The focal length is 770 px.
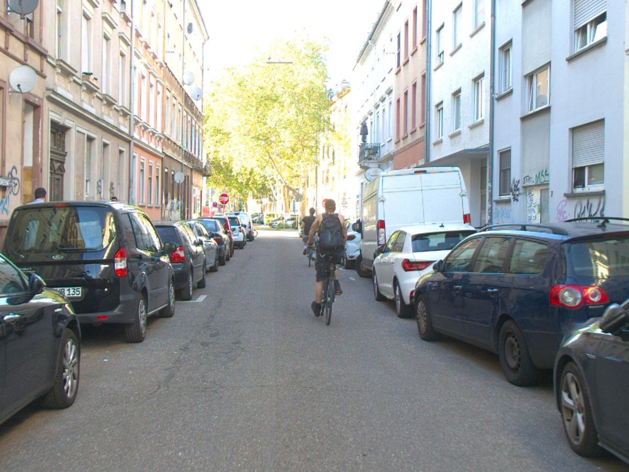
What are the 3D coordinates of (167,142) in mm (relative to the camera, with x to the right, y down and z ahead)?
(-7809, -4703, 40674)

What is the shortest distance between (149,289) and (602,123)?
30.6 ft

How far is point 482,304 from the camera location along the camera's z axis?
842cm

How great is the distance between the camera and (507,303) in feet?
25.8

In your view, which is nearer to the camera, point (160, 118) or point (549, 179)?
point (549, 179)

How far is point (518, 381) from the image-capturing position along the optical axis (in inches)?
300

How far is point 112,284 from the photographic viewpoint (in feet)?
29.5

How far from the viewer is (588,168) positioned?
15.8 metres

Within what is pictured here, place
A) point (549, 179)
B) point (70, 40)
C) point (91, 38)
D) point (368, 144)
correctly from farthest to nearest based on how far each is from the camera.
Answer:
point (368, 144) → point (91, 38) → point (70, 40) → point (549, 179)

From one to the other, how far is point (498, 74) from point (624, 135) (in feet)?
26.5

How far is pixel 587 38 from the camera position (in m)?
15.9

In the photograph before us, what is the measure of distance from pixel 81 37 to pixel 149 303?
14879 millimetres

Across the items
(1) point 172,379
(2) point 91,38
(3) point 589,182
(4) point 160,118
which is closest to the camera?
(1) point 172,379

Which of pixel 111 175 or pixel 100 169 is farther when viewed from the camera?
pixel 111 175

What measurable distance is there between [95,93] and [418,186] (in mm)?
12303

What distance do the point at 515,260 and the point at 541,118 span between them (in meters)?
10.8

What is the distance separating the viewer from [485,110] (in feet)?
73.5

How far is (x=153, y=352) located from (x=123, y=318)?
1.87 ft

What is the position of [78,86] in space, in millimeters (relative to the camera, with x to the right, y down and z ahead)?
(-6919, -4172, 22301)

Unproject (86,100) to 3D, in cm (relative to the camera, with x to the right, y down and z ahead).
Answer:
(-697, -395, 2339)

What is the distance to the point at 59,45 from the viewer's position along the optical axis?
21.2m

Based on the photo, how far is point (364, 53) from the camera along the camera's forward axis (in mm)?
51771

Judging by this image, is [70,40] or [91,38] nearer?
[70,40]
